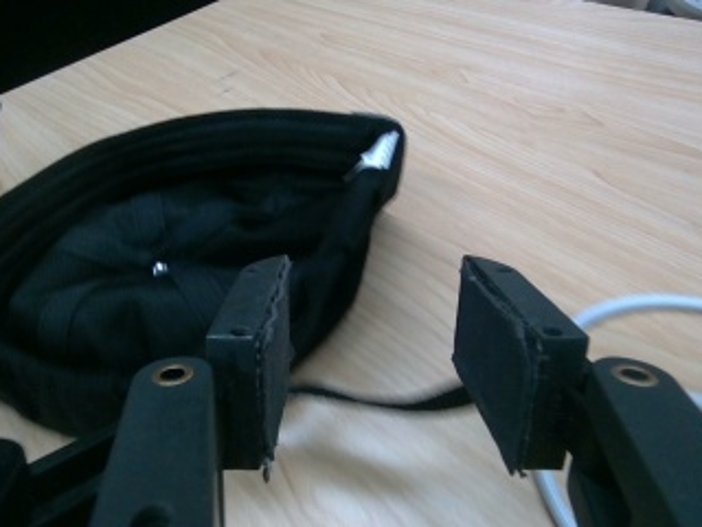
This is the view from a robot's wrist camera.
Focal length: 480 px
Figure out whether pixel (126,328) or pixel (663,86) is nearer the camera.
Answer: pixel (126,328)
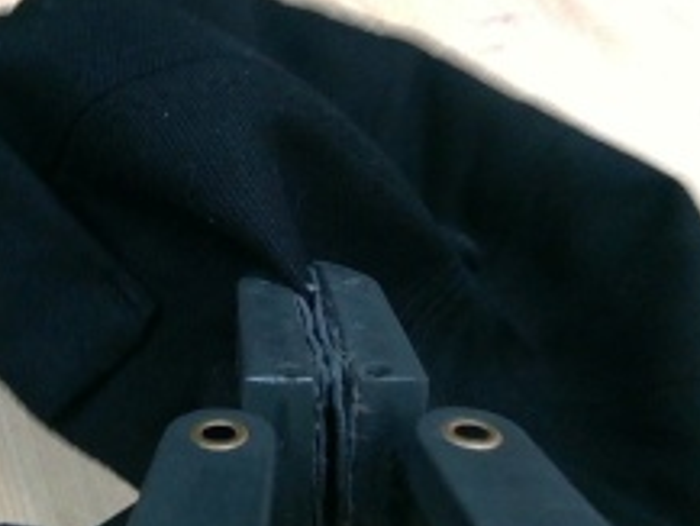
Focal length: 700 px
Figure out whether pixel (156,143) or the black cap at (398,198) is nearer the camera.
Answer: pixel (156,143)
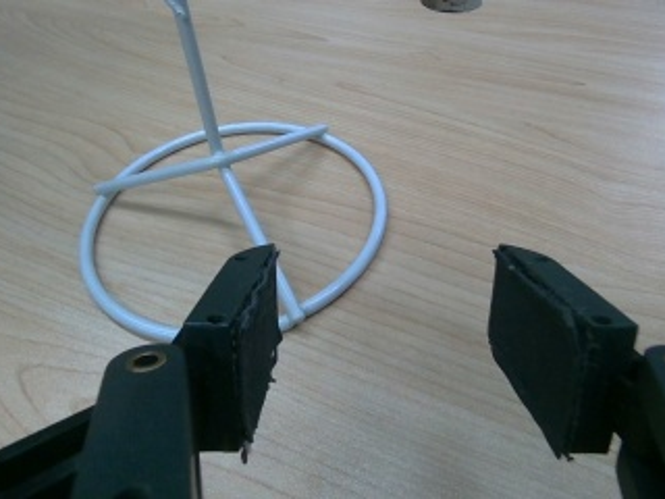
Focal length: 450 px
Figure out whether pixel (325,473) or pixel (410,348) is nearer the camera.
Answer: pixel (325,473)
